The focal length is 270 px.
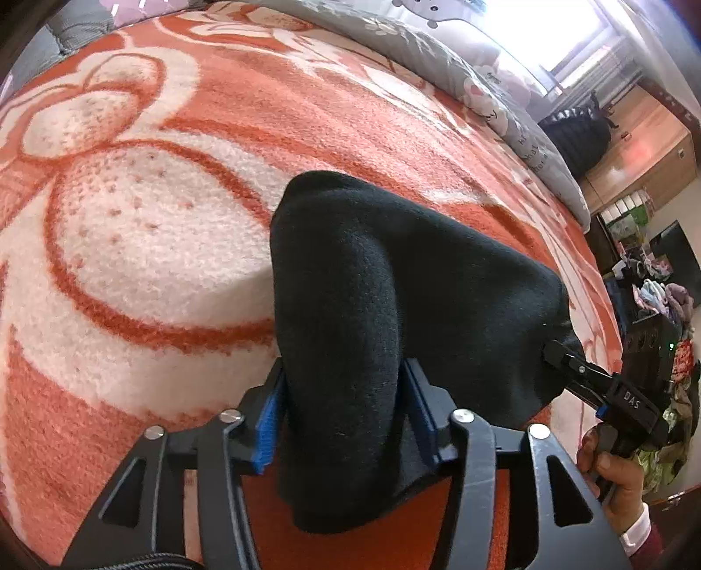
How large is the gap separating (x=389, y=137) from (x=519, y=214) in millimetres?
296

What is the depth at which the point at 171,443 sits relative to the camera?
0.062m

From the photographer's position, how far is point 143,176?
14.4cm

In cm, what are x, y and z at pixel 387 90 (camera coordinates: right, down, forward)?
(8.5, -39.6, 41.0)

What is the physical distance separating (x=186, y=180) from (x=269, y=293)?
0.355 ft

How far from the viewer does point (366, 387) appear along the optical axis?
0.299 feet

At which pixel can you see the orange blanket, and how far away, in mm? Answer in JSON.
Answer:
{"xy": [306, 114], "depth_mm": 254}

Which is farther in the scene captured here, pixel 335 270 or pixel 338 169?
pixel 338 169

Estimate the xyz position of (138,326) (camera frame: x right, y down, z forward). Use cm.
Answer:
(-11.0, 1.7, 11.4)

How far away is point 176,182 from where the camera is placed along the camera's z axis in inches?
6.17

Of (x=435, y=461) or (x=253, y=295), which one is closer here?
(x=435, y=461)

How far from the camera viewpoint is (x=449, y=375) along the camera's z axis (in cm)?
12.2

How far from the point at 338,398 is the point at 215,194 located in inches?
6.29

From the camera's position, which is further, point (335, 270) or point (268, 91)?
point (268, 91)

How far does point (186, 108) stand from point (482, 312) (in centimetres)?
30.7

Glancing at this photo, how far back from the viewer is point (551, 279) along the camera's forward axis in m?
0.169

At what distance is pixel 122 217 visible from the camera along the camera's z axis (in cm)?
12.8

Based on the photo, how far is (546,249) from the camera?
1.364 ft
